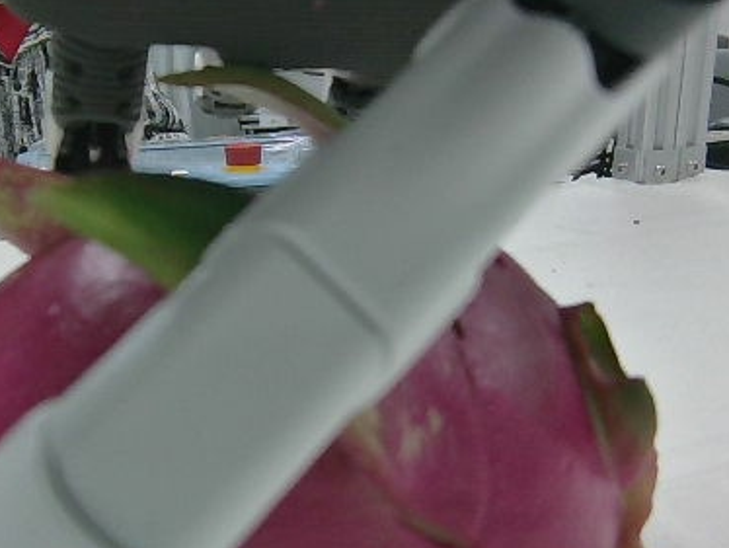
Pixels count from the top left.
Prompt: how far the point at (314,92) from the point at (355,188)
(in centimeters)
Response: ~7.0 centimeters

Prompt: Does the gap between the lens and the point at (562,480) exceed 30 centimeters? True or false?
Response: False.

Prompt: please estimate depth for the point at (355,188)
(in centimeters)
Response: The point at (355,188) sits about 6.8 centimeters away.

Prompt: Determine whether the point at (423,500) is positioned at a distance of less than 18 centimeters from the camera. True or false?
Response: True.

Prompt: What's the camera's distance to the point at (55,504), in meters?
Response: Close to 0.062 meters.

